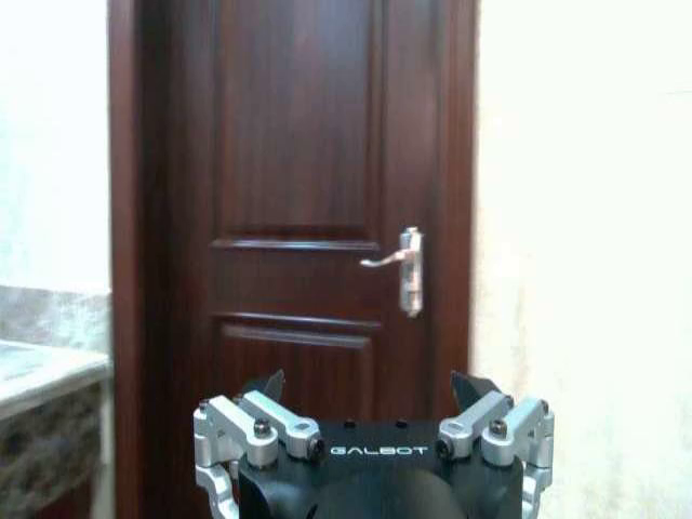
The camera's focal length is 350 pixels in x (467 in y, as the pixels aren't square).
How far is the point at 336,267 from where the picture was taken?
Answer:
The point at 336,267 sits about 0.780 m away.
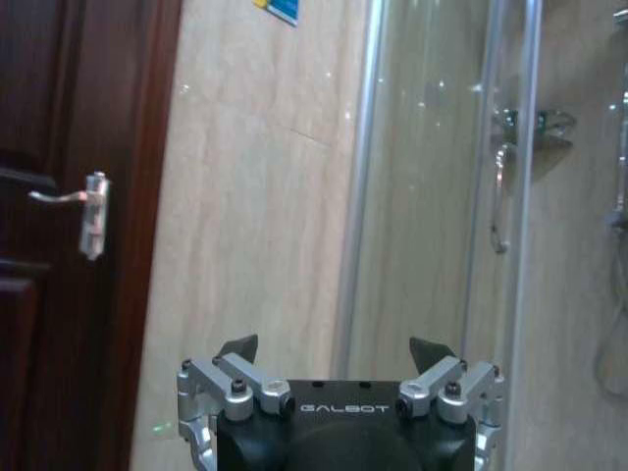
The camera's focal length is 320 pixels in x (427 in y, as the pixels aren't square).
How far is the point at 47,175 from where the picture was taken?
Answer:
The point at 47,175 sits about 0.650 m away.
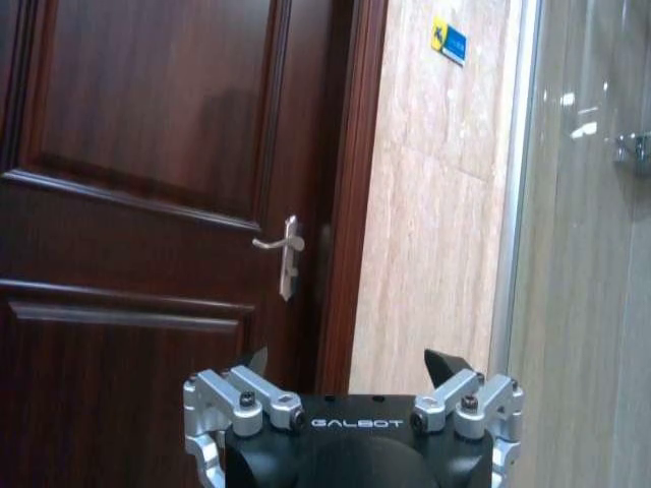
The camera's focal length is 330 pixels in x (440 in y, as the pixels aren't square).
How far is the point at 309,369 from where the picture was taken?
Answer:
The point at 309,369 sits about 0.701 m away.
